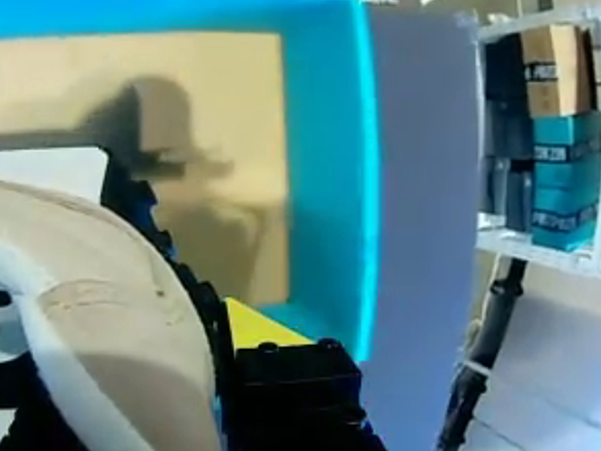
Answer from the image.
The surface at [128, 50] is how far from the surface at [519, 70], in centimeters? Just the number.

139.0

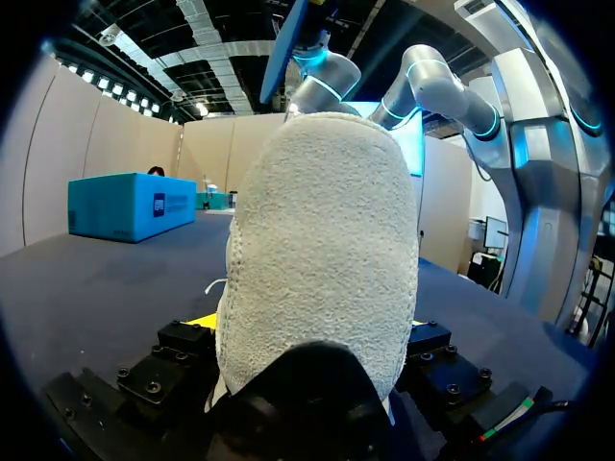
The surface at [271, 126] is how far from the surface at [186, 252], in centimeters? Just the number.

223.7

